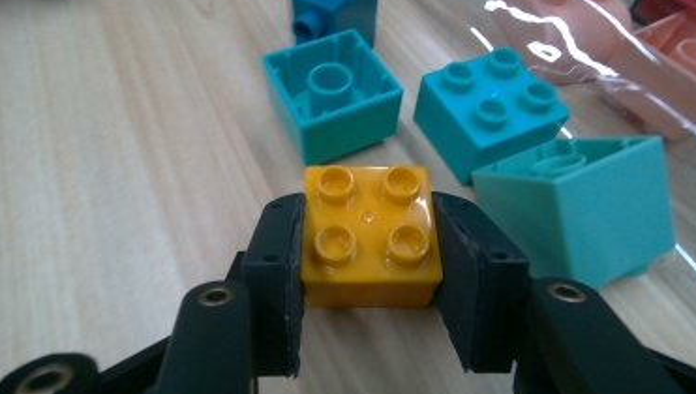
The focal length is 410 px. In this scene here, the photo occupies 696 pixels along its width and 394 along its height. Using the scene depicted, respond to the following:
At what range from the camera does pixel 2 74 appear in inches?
5.84

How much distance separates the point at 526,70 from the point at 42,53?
178mm

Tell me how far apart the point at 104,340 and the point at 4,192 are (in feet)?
0.204

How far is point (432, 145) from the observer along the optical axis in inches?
5.26

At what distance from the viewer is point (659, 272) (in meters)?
0.113

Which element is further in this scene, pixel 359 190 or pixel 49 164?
pixel 49 164

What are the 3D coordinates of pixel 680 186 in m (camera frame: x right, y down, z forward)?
(0.101, -0.003, 0.128)

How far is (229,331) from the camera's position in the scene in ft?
0.186

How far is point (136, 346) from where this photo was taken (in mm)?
98

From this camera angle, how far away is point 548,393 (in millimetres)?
64

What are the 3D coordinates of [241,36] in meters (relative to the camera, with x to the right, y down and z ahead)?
(-0.043, -0.064, 0.162)

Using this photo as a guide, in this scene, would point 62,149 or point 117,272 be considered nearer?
point 117,272

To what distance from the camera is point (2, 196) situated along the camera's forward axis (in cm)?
12.0

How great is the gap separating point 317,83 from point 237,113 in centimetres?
3.4

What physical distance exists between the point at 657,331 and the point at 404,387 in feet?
0.216

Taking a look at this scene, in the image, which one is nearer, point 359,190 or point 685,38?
point 359,190

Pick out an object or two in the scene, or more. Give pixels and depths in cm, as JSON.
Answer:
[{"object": "orange four-stud brick", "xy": [368, 235], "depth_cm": 8.6}]

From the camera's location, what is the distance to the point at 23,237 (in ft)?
0.371
